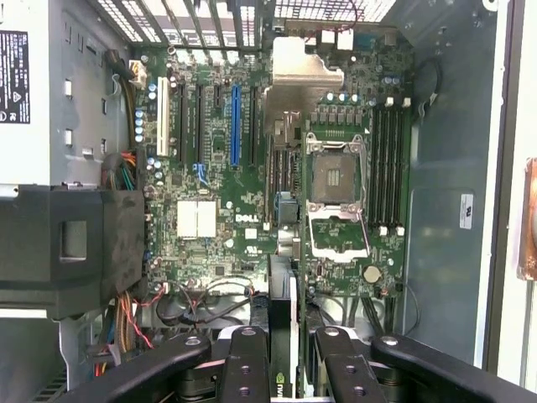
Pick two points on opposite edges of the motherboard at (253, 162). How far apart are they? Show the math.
Real size ≈ 31.0 cm
Edges: (138, 161), (407, 165)
Apparent size = √((407 - 138)² + (165 - 161)²) = 269 px
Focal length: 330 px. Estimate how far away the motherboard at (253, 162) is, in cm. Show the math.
Depth = focal length · real size / apparent size = 330 · 31.0 / 269 = 38.0 cm
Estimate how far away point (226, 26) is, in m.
0.322
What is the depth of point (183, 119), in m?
0.377
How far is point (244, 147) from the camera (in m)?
0.382
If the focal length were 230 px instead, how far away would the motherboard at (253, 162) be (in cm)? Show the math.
Depth = focal length · real size / apparent size = 230 · 31.0 / 269 = 26.5 cm
